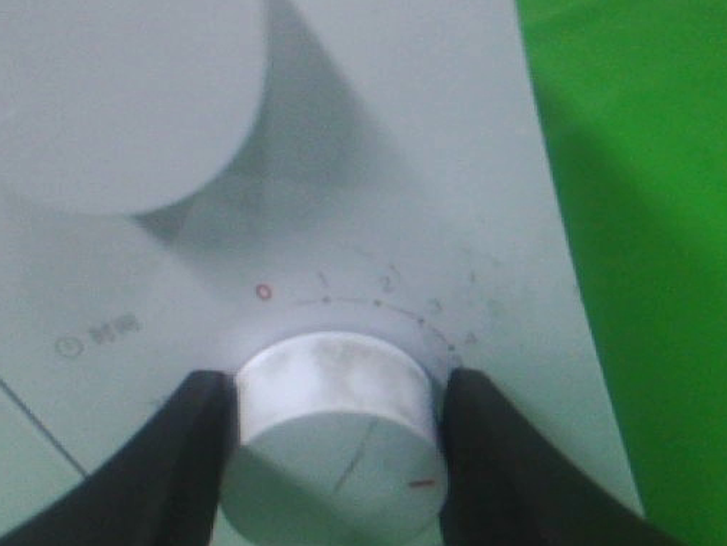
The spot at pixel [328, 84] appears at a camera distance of 10 centimeters.
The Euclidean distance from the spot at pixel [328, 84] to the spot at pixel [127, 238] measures 4 centimeters.
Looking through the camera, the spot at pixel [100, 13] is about 7 centimeters away.
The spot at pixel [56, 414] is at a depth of 12 centimeters.
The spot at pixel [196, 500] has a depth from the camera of 10 centimeters.
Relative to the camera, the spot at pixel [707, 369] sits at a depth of 23 centimeters.
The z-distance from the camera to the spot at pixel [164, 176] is 8 centimeters.
